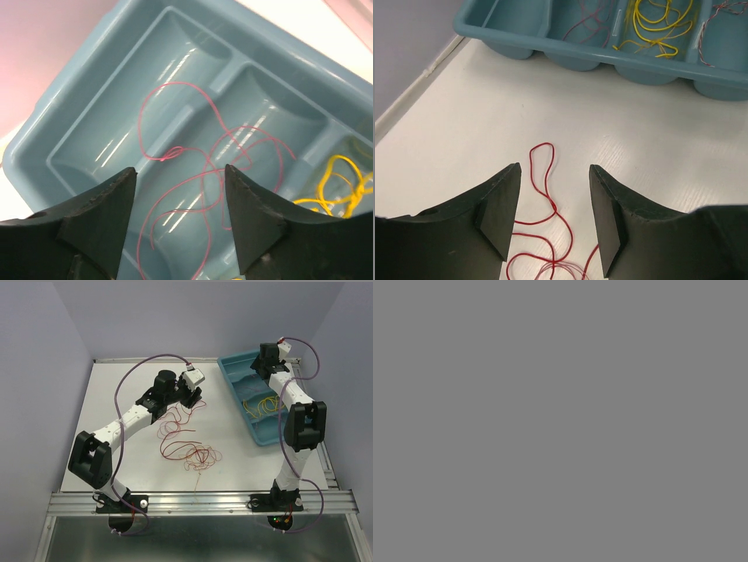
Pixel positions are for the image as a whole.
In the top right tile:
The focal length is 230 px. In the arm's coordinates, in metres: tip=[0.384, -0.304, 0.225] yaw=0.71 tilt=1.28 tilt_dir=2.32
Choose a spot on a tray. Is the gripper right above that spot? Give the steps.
Tray: pixel (567, 55)
Going straight down, the gripper lands at: (580, 206)
Error right in the image: about -0.004 m
Error up in the image: about 0.200 m
Image right, in the arm's axes = (cos(yaw), sin(yaw)) = (cos(0.71), sin(0.71)) = (0.758, 0.652)
Image up, in the arm's axes = (-sin(yaw), cos(yaw)) = (-0.652, 0.758)
Move = error right * image right + error up * image up = -0.004 * (0.758, 0.652) + 0.200 * (-0.652, 0.758) = (-0.133, 0.149) m
Goal = tip + move = (0.384, -0.304) + (-0.133, 0.149) = (0.251, -0.155) m
Length of the move = sqrt((-0.133)^2 + 0.149^2) = 0.200 m
Lined up (within 0.02 m)? 0.200 >= 0.02, so no
